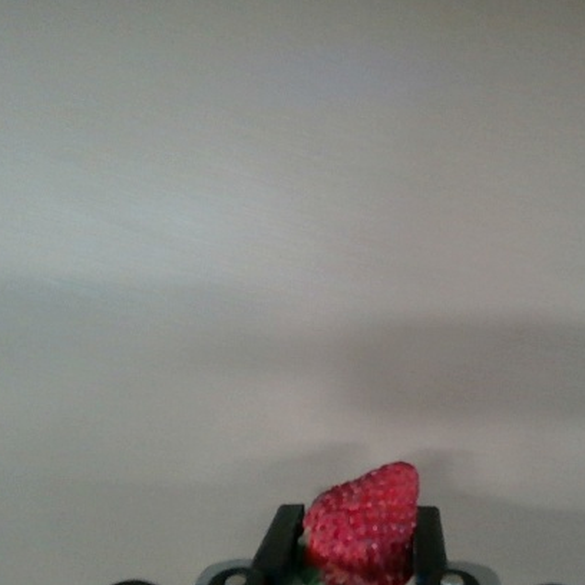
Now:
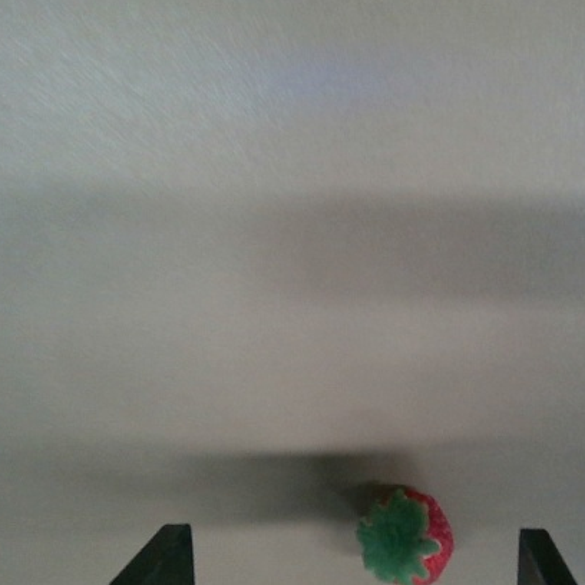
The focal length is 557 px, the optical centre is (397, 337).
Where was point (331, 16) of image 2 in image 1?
[391, 376]
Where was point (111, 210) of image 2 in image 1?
[184, 526]
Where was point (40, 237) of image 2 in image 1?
[121, 545]
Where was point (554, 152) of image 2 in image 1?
out of view
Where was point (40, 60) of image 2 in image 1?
[144, 405]
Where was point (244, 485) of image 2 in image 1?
out of view
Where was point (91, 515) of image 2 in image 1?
out of view
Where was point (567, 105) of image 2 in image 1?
out of view
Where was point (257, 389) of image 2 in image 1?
out of view
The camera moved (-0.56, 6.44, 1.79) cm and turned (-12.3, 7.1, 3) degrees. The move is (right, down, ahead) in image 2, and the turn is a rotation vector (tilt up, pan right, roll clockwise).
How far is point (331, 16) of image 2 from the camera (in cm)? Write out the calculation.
Same point in image 1: (391, 376)
Lens distortion: small
Corrected for the turn = (391, 376) rotated by (12.3, -7.1, -3) degrees = (320, 258)
Disparity in y = 258 - 16 = 242 px
Pixels from centre = 258 - 337 = -79 px
Depth = (focal length × move down - pixels from centre × move ahead) / disparity = (557 × 6.44 - (-79) × 1.79) / 242 = (3587.08 - (-141.41)) / 242 = 3728.49 / 242 = 15.4 cm
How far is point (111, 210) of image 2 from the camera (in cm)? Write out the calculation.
Same point in image 1: (184, 526)
Lens distortion: small
Corrected for the turn = (184, 526) rotated by (12.3, -7.1, -3) degrees = (121, 419)
Disparity in y = 419 - 210 = 209 px
Pixels from centre = 419 - 337 = 82 px
Depth = (focal length × move down - pixels from centre × move ahead) / disparity = (557 × 6.44 - 82 × 1.79) / 209 = (3587.08 - 146.78) / 209 = 3440.3 / 209 = 16.5 cm
